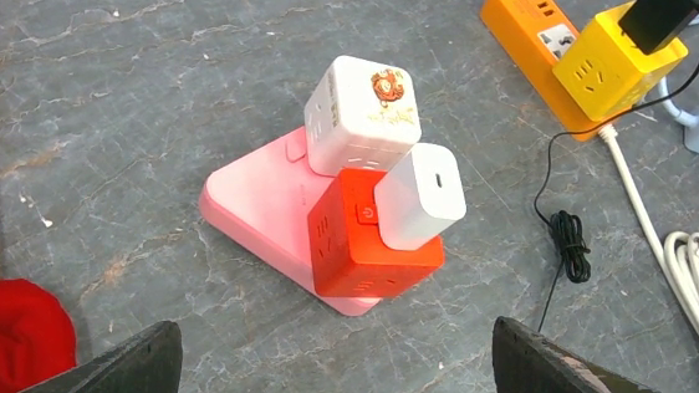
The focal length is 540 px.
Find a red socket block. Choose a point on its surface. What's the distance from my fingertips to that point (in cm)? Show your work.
Where the fingertips would meet: at (334, 332), depth: about 14.9 cm
Red socket block: at (361, 269), depth: about 29.4 cm
Ahead = object depth - fingertip depth = 29.4 - 14.9 = 14.5 cm
Right of the fingertips: about 1.2 cm
Down from the fingertips: about -1.6 cm
Total distance = sqrt(ahead^2 + right^2 + down^2) = sqrt(14.5^2 + 1.2^2 + (-1.6)^2) = 14.6 cm
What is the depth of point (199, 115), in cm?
40.8
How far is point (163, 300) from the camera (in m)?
0.354
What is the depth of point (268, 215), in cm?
34.0
